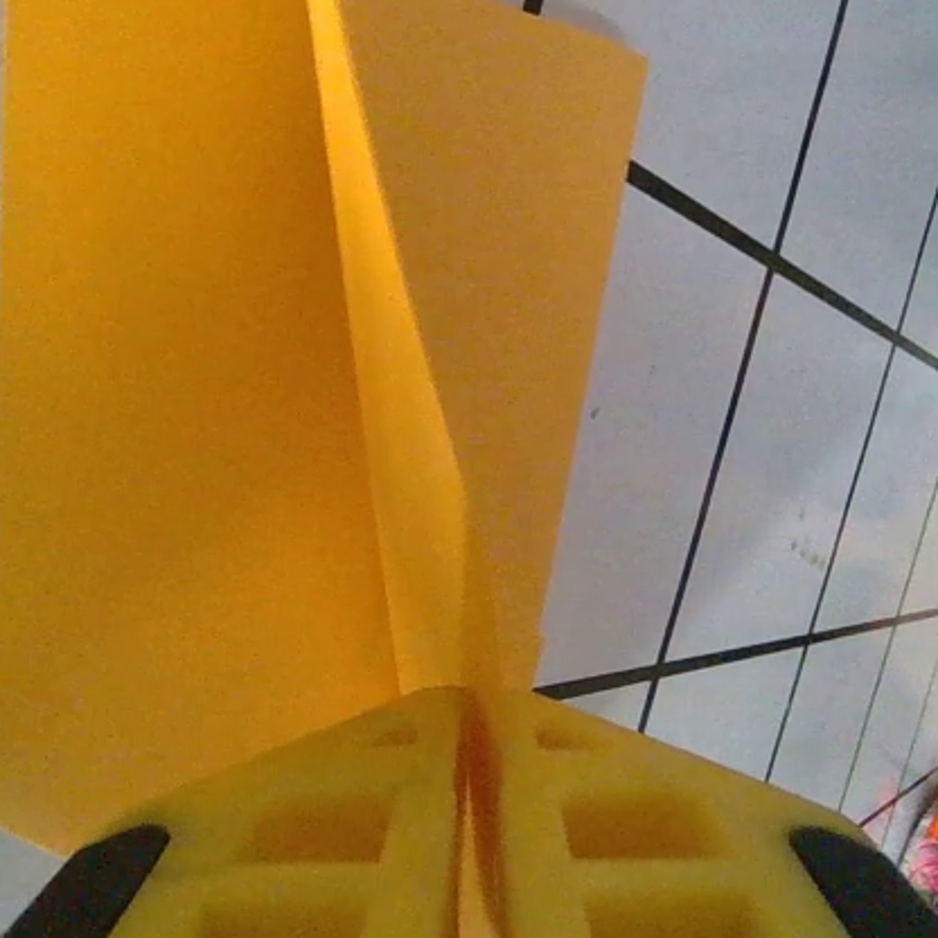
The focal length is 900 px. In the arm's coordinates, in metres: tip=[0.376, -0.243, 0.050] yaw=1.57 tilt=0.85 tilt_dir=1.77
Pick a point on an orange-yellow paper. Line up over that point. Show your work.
Orange-yellow paper: pixel (294, 373)
Where the gripper would land: (264, 606)
Error right in the image ≈ 0.007 m
Error up in the image ≈ 0.031 m
Image right, in the arm's axes = (cos(yaw), sin(yaw)) = (cos(1.57), sin(1.57)) = (0.001, 1.000)
Image up, in the arm's axes = (-sin(yaw), cos(yaw)) = (-1.000, 0.001)
Move = error right * image right + error up * image up = 0.007 * (0.001, 1.000) + 0.031 * (-1.000, 0.001) = (-0.031, 0.007) m
Goal = tip + move = (0.376, -0.243) + (-0.031, 0.007) = (0.345, -0.236) m
Distance to move = sqrt((-0.031)^2 + 0.007^2) = 0.032 m
Lined up already (within 0.02 m)? 0.032 >= 0.02, so no
